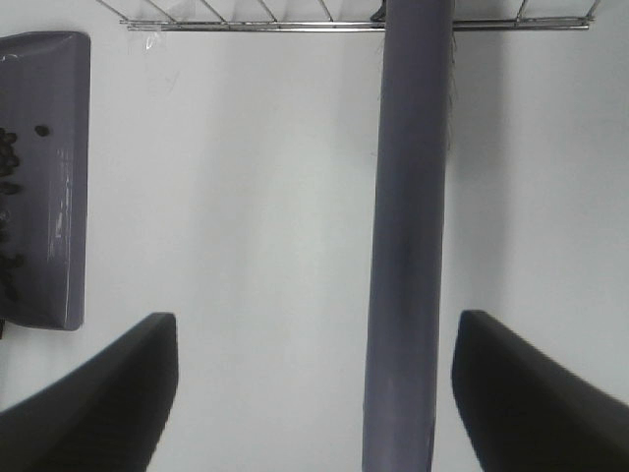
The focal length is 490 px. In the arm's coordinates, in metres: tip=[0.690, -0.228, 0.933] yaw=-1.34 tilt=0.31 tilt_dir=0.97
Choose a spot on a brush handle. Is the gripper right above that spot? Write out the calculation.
Brush handle: at (409, 246)
Spot straight below the gripper: (374, 225)
Gap right in the image ≈ 0.022 m
Gap up in the image ≈ 0.011 m, after correcting for the viewing angle (in raw pixels, the point is below the landing spot)
Image right, in the arm's axes = (cos(yaw), sin(yaw)) = (cos(-1.34), sin(-1.34)) = (0.229, -0.973)
Image up, in the arm's axes = (-sin(yaw), cos(yaw)) = (0.973, 0.229)
Move = gap right × image right + gap up × image up = 0.022 × (0.229, -0.973) + 0.011 × (0.973, 0.229) = (0.016, -0.019) m
Target = tip + move = (0.690, -0.228) + (0.016, -0.019) = (0.706, -0.247) m
Distance to move = √(0.016² + (-0.019)²) = 0.025 m
Lined up (within 0.02 m)? 0.025 ≥ 0.02, so no
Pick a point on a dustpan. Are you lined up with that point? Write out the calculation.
Dustpan: at (50, 147)
Spot straight below the gripper: (374, 225)
Gap right in the image ≈ -0.247 m
Gap up in the image ≈ 0.049 m
Image right, in the arm's axes = (cos(yaw), sin(yaw)) = (cos(-1.34), sin(-1.34)) = (0.229, -0.973)
Image up, in the arm's axes = (-sin(yaw), cos(yaw)) = (0.973, 0.229)
Move = gap right × image right + gap up × image up = -0.247 × (0.229, -0.973) + 0.049 × (0.973, 0.229) = (-0.009, 0.252) m
Target = tip + move = (0.690, -0.228) + (-0.009, 0.252) = (0.681, 0.024) m
Distance to move = √((-0.009)² + 0.252²) = 0.252 m
Lined up (within 0.02 m)? 0.252 ≥ 0.02, so no
